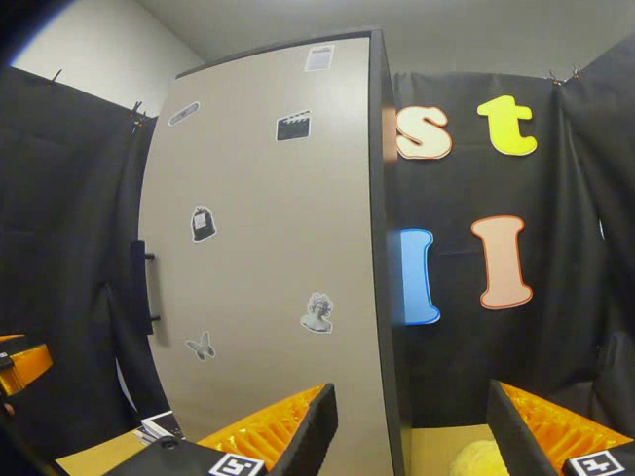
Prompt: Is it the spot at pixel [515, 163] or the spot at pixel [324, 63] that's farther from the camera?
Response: spot at pixel [515, 163]

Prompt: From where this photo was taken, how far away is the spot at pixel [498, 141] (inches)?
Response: 30.4

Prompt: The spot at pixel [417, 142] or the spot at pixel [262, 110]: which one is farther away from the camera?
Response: spot at pixel [417, 142]

